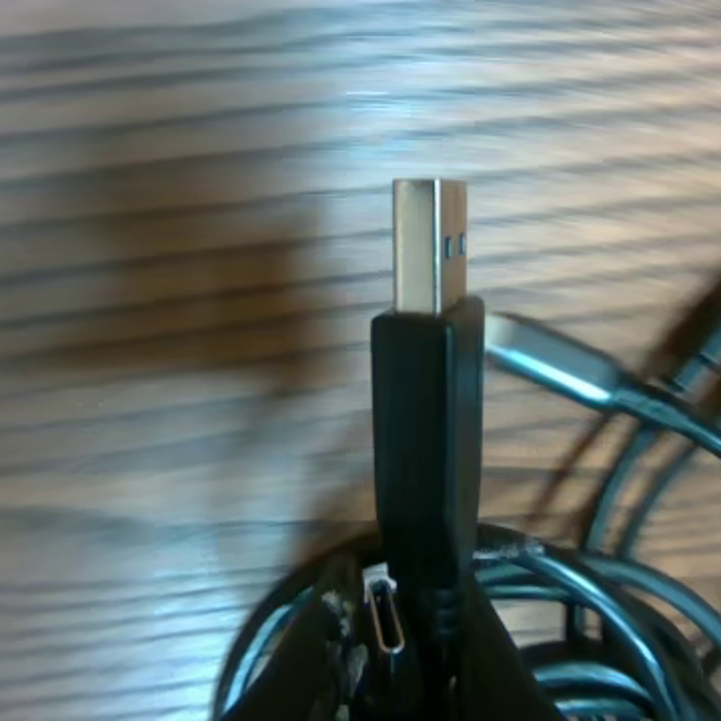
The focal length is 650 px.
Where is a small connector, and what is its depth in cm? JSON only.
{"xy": [431, 201], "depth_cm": 7.6}
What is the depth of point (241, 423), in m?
0.122
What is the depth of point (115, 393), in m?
0.115
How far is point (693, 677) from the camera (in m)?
0.147
